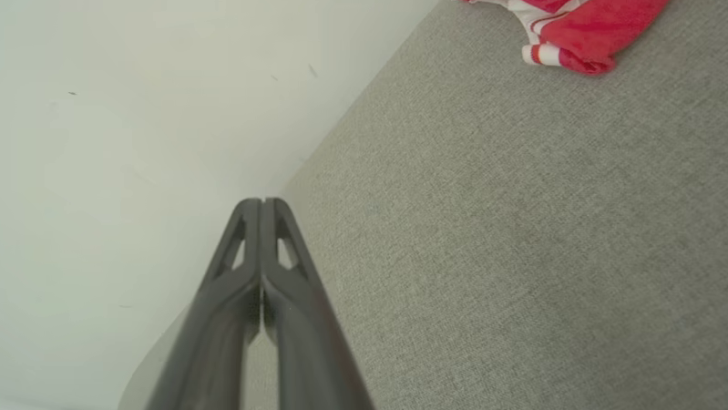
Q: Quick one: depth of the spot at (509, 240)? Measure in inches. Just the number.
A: 8.3
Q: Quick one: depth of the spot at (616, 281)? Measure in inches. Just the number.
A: 6.8
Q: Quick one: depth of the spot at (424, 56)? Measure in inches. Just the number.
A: 13.3
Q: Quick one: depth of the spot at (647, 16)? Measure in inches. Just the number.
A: 7.6
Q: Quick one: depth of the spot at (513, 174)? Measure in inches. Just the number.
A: 8.8
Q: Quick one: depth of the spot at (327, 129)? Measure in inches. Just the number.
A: 23.1
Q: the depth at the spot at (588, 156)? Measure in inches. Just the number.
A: 7.8
